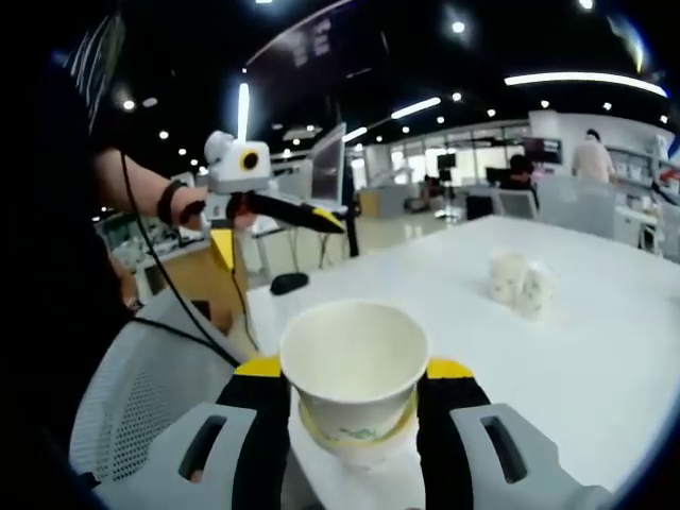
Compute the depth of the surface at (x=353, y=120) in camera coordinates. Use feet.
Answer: 15.1
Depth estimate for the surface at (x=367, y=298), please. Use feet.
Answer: 1.4
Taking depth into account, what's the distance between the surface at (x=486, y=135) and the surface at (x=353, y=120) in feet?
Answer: 10.5
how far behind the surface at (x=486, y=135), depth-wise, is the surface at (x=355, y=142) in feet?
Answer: 4.1
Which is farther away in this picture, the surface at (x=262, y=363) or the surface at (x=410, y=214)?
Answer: surface at (x=410, y=214)
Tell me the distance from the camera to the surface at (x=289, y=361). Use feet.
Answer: 0.3
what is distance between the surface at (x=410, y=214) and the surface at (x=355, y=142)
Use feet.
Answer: 7.7
